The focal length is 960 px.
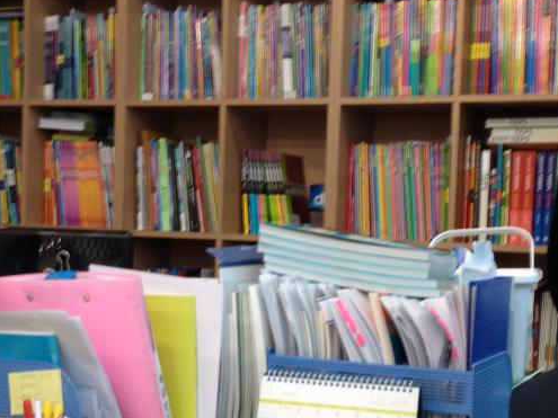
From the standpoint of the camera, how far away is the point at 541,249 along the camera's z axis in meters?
2.99

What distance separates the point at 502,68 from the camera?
9.84ft

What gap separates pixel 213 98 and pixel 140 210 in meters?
0.49

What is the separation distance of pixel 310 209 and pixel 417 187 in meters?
0.46

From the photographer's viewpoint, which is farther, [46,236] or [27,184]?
[27,184]

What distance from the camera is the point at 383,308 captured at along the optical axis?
141 cm

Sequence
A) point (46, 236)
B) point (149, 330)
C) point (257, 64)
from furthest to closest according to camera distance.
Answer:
1. point (257, 64)
2. point (46, 236)
3. point (149, 330)

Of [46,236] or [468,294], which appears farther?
[46,236]

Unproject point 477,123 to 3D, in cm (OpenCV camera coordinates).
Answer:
(66, -28, 319)

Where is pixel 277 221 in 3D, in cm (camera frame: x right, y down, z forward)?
(0, 4, 329)

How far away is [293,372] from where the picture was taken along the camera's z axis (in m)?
1.45

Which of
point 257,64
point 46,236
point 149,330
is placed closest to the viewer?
point 149,330

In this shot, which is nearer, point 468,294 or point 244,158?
point 468,294

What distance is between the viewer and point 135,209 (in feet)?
11.5

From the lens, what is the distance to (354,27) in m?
3.21

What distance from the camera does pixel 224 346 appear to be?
4.82ft

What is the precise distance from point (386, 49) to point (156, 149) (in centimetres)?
90

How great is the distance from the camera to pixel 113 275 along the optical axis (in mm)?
1463

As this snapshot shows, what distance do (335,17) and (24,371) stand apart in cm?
214

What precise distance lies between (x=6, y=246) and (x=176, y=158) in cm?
189

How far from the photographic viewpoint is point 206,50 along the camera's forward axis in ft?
11.3

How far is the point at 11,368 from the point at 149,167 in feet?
7.37

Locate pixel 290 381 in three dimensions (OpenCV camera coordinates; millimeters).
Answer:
(17, 259, 1429)
